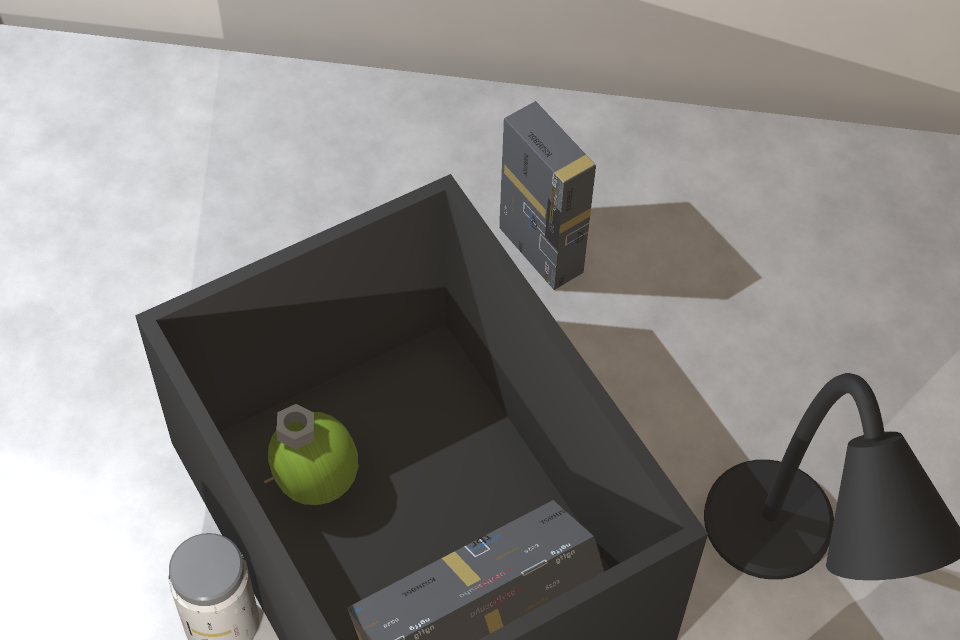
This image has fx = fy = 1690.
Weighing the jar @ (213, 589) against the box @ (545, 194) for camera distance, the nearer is the jar.
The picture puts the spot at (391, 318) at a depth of 159cm.
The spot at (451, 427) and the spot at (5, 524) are 42cm apart.
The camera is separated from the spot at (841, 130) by 180cm.
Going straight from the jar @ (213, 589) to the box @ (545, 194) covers 48cm.
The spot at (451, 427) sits 159cm from the camera.
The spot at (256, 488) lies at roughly 155cm from the camera.
